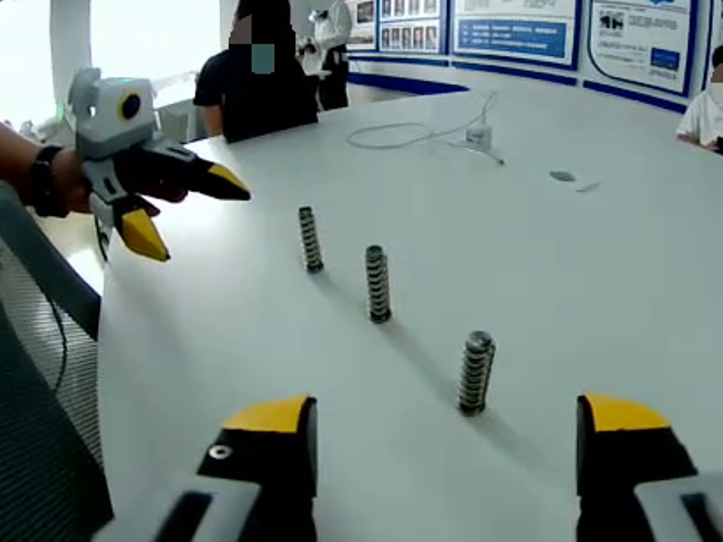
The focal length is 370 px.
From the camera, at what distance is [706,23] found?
91.5 cm

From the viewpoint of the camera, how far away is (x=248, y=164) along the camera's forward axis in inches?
23.83

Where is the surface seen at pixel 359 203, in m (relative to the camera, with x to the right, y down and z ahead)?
(-0.003, -0.079, 0.434)

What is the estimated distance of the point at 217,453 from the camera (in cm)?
8.4

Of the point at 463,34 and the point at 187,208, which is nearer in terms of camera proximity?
the point at 187,208

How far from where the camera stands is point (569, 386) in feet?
0.638

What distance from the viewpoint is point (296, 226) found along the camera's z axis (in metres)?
0.400

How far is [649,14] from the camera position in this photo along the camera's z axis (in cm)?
117.6

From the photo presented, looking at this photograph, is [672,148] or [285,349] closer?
[285,349]

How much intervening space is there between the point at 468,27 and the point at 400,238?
9.396ft

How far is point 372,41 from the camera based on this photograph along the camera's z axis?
3585mm

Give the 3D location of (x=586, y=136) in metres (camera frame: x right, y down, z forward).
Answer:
(0.470, -0.283, 0.640)

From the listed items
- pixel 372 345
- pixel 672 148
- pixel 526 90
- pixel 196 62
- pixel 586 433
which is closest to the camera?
pixel 586 433

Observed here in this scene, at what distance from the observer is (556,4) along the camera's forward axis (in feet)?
5.436

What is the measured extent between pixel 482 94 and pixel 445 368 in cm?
113.3

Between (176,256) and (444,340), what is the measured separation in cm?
29.3

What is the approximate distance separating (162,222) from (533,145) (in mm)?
628

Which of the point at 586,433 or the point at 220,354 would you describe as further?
the point at 220,354

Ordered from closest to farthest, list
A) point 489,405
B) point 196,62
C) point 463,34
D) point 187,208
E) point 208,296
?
point 489,405 < point 208,296 < point 187,208 < point 463,34 < point 196,62

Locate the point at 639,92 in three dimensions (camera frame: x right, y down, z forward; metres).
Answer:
(1.545, -1.006, 1.480)

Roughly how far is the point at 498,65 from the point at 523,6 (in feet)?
1.726

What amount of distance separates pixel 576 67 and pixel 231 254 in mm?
2380

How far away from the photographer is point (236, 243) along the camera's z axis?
1.252 ft
